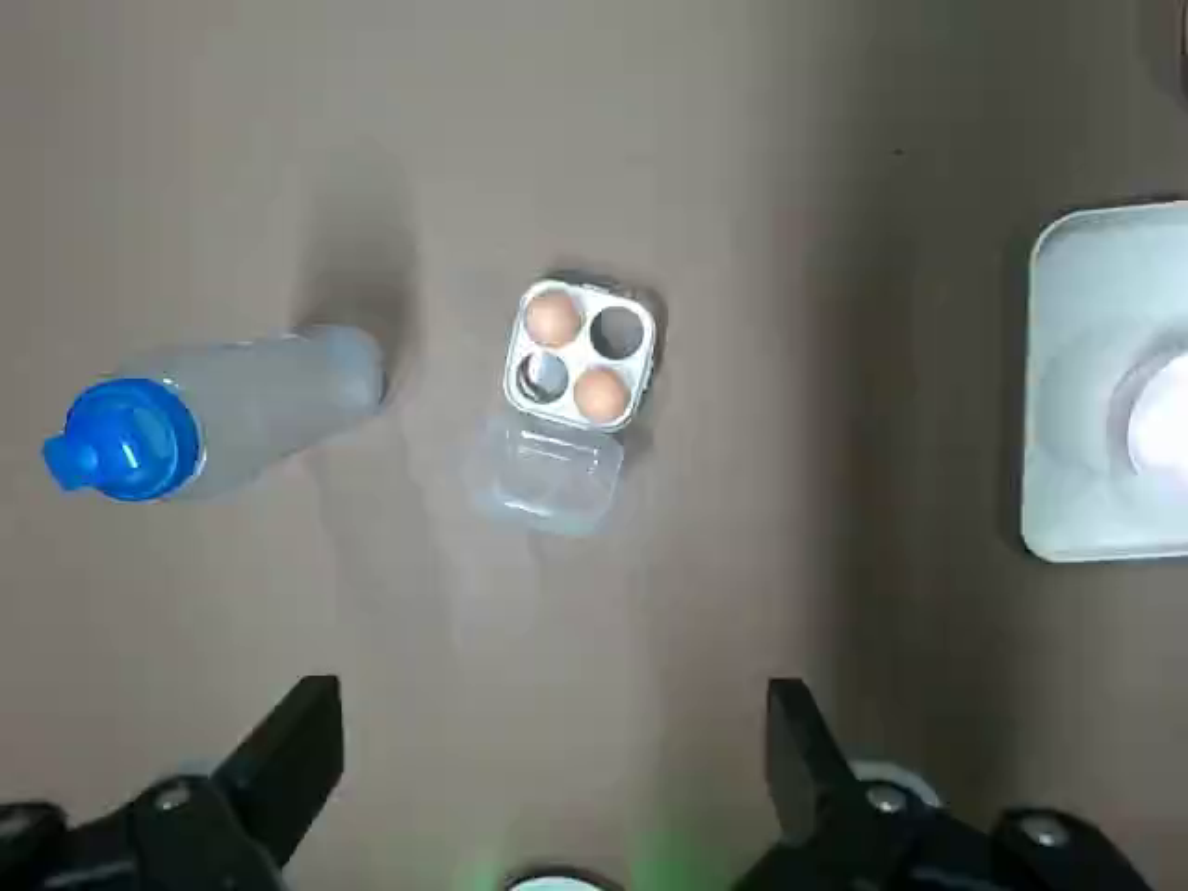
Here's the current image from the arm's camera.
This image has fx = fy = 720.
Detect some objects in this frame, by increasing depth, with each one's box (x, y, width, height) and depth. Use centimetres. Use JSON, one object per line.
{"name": "clear bottle blue cap", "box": [43, 379, 157, 122], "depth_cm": 34.8}
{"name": "brown egg", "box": [525, 290, 56, 57], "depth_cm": 52.0}
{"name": "white plastic tray", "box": [1021, 202, 167, 360], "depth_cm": 52.7}
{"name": "white plastic tray", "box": [503, 278, 154, 155], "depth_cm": 53.7}
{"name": "brown egg", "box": [574, 368, 55, 55], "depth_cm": 53.9}
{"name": "small egg carton", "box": [503, 277, 154, 156], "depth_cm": 56.2}

